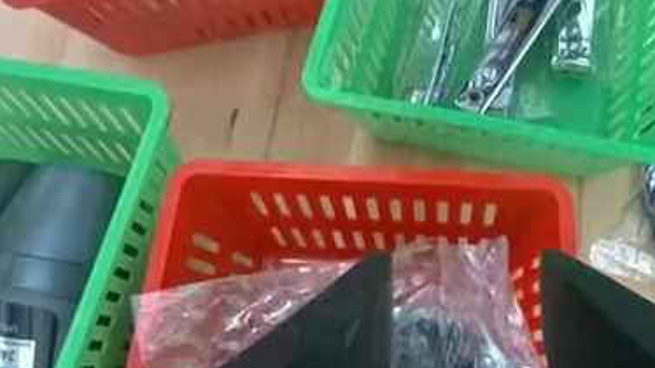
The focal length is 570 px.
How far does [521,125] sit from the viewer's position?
15.5cm

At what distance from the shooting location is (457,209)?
6.26 inches

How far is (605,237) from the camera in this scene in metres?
0.194

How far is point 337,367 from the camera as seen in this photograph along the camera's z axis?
0.063 m

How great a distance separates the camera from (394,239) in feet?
0.592

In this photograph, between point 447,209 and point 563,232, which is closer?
point 563,232

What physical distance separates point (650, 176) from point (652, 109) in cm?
3.7

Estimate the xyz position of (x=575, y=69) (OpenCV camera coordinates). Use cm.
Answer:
(9.6, -4.4, 20.7)

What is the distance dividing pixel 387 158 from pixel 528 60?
0.067 m

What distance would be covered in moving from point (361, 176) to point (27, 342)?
0.354ft

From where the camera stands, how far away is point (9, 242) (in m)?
0.187

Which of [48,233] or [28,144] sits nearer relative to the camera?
[48,233]

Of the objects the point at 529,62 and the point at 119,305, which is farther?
the point at 529,62

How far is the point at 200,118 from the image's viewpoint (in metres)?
0.241

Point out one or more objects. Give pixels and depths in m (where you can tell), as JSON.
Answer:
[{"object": "black disc", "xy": [454, 333]}, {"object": "red basket", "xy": [366, 214], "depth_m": 0.171}]

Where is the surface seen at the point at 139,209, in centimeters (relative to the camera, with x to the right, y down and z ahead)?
(-5.3, 0.7, 17.4)

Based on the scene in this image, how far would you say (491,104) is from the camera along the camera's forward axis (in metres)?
0.205

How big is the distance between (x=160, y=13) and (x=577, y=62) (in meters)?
0.155
